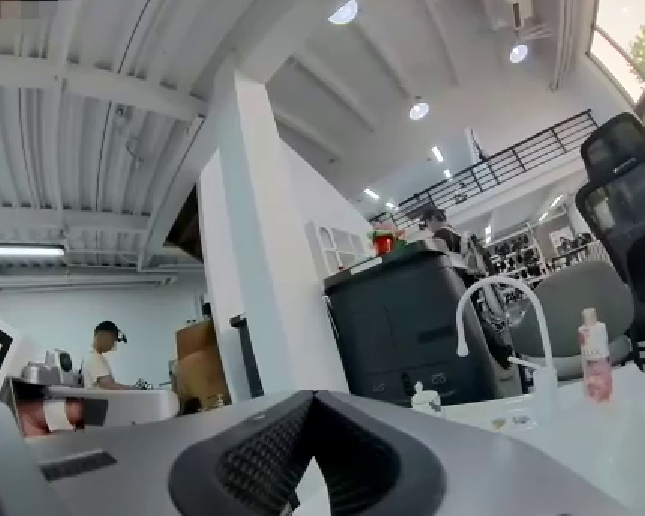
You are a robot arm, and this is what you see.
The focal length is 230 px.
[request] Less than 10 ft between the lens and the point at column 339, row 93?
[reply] no
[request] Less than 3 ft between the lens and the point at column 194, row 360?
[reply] no
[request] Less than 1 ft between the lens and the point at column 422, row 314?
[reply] no
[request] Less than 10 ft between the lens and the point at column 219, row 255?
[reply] yes
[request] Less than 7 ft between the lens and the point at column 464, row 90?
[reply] no
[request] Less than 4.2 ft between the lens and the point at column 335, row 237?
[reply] no
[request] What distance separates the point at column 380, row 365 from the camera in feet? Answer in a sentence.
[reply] The distance from the camera to the point at column 380, row 365 comes out to 2.6 ft.
